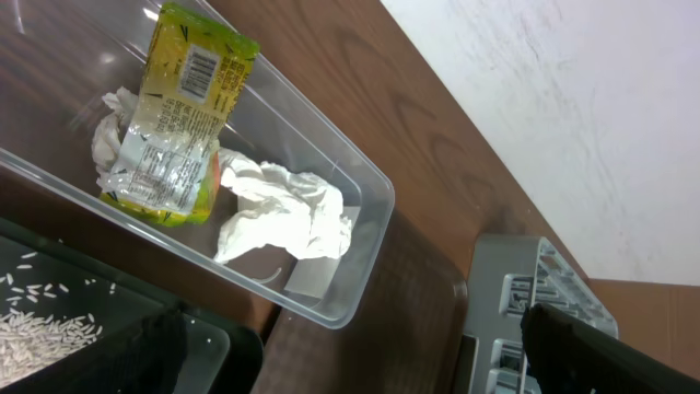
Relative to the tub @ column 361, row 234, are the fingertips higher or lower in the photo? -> lower
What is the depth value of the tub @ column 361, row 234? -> ~308 millimeters
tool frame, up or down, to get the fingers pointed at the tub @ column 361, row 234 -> down
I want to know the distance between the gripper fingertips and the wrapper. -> ~179 millimeters
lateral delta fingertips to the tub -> right: 8 millimeters
